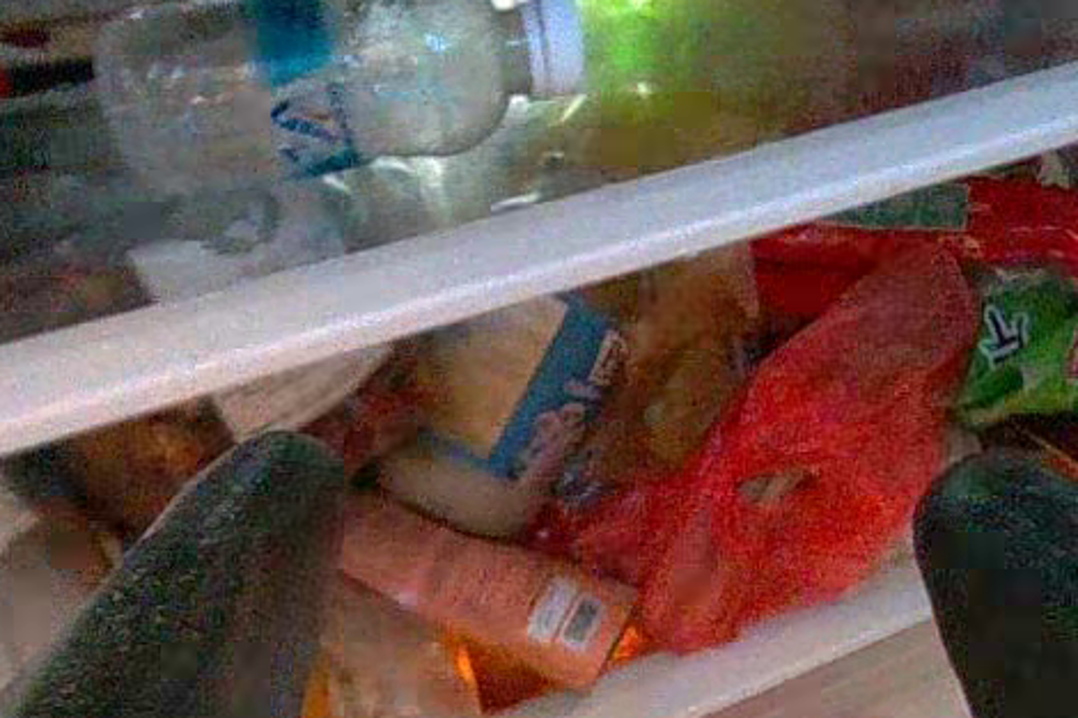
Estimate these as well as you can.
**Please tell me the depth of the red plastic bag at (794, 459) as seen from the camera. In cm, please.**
About 36.0 centimetres

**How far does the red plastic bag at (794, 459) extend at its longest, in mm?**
About 173 millimetres

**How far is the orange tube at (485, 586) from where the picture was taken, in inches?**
About 14.3 inches

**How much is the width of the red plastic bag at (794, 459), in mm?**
About 86 millimetres

